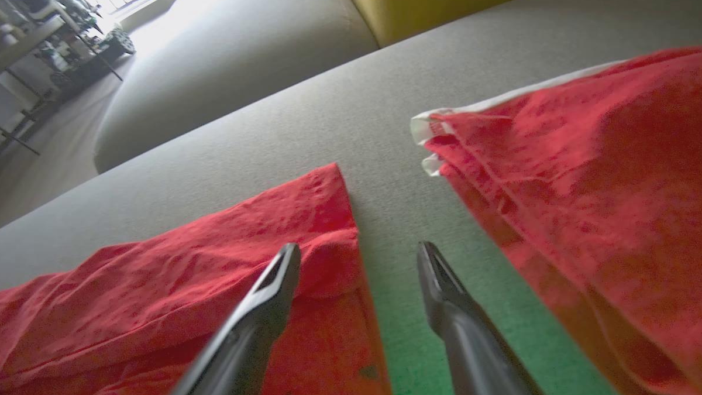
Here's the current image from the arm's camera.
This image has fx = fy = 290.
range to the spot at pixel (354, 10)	46.4 centimetres
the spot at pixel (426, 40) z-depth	27.7 centimetres
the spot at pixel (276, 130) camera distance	25.3 centimetres
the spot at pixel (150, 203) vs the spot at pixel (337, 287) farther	the spot at pixel (150, 203)
